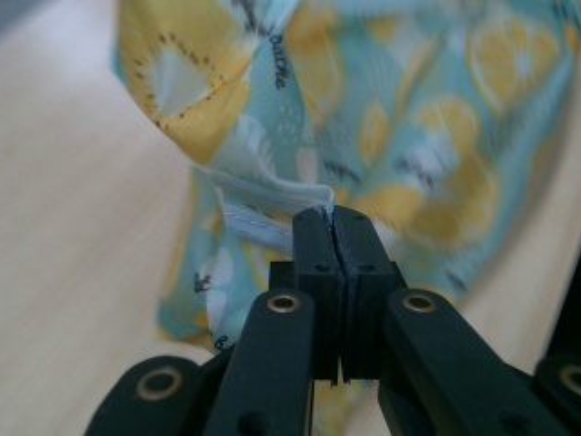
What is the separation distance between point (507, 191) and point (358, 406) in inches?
5.47

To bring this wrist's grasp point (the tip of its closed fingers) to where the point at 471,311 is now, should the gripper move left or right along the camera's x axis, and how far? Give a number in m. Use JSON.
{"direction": "right", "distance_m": 0.084}

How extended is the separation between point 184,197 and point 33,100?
22.5cm

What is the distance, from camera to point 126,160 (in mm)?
308

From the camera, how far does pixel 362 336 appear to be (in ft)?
0.270

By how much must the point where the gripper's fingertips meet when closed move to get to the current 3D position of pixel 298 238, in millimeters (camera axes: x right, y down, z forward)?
(-7, -3, -19)

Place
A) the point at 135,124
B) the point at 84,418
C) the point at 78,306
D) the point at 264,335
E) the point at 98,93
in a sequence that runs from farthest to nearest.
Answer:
the point at 98,93, the point at 135,124, the point at 78,306, the point at 84,418, the point at 264,335

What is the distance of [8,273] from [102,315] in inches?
3.48

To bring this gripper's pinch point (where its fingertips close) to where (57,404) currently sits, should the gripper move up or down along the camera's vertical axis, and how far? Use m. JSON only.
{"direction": "down", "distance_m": 0.094}

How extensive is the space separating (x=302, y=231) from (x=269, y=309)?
1.22 inches

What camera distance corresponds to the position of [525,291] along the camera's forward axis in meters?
0.202

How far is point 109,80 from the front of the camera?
0.373 m

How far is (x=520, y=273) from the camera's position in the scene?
0.207m

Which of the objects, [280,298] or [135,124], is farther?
[135,124]

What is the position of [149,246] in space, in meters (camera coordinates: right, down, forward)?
(-0.093, 0.019, 0.259)

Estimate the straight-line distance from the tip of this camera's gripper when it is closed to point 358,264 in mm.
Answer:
32

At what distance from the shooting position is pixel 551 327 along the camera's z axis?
19.2cm

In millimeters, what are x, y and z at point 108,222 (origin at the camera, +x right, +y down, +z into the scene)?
(-129, 3, 278)

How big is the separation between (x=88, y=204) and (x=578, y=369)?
0.996ft

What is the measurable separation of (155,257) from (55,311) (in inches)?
2.74

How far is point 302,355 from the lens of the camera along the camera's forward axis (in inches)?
2.35

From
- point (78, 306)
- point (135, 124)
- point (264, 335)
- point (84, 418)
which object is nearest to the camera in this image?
point (264, 335)

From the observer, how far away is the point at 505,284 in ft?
0.675

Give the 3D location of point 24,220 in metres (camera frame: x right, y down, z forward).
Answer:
(-0.200, 0.002, 0.293)

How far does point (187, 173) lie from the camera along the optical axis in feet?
0.947

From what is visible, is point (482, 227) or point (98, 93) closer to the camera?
point (482, 227)

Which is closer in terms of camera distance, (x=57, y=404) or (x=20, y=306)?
(x=57, y=404)
